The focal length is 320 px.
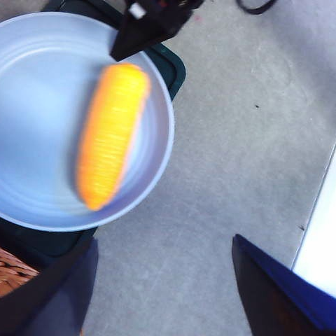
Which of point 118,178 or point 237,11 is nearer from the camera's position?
point 118,178

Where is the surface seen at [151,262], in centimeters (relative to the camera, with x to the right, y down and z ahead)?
(-1.7, 9.8, 33.0)

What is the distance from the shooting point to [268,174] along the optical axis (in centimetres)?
39.9

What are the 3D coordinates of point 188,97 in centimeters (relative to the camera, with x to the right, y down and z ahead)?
(2.5, -8.6, 38.3)

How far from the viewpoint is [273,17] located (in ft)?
1.479

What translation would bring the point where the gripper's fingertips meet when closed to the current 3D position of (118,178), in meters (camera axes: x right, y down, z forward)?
(-0.049, -0.019, 0.188)

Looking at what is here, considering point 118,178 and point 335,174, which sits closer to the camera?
point 118,178

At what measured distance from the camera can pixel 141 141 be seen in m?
0.340

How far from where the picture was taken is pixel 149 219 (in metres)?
0.338

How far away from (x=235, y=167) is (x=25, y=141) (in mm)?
235

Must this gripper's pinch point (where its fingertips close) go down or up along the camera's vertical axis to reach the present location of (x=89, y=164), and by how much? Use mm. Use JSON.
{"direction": "up", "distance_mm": 33}

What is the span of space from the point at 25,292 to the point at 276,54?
1.459 ft

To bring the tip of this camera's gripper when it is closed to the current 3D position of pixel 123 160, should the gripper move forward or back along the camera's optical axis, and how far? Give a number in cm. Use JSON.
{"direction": "forward", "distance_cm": 18.3}

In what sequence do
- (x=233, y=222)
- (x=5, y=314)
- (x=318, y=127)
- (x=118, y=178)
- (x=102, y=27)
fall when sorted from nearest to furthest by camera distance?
(x=5, y=314) < (x=118, y=178) < (x=102, y=27) < (x=233, y=222) < (x=318, y=127)

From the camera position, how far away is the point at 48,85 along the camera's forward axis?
0.327 metres

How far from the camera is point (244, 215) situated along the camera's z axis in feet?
1.236

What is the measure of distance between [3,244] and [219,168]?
0.239 meters

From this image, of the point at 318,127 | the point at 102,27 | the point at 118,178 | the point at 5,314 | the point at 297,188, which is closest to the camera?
the point at 5,314

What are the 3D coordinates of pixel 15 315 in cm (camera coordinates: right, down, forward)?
(-3.4, 3.4, 7.2)

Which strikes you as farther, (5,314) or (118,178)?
(118,178)

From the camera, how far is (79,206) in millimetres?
306

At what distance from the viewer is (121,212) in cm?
30.3

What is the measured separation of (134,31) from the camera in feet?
0.940

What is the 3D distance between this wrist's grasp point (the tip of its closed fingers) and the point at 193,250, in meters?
0.235

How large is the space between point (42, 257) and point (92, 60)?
8.31 inches

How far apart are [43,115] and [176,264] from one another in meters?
0.207

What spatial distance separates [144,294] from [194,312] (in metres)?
0.059
